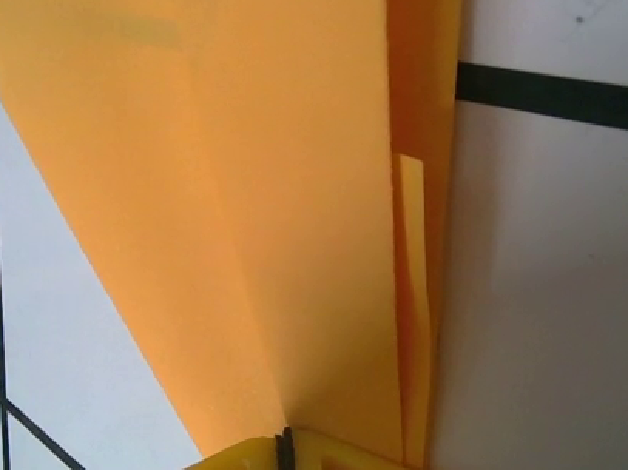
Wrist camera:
In the depth comparison of the paper seen at (230, 181) and point (133, 439), the closer one is the paper seen at (230, 181).
The straight-line distance between point (281, 276) and point (298, 34) is 3 cm.
Given point (281, 276) and point (77, 341), the farther one from the lens is point (77, 341).
Measured from the camera, point (298, 34) is 7 cm away.
The z-distance from the camera to point (283, 409) is 9 cm.
Point (314, 435) is at a depth of 9 cm.
The camera is separated from point (298, 77) by 7 cm.
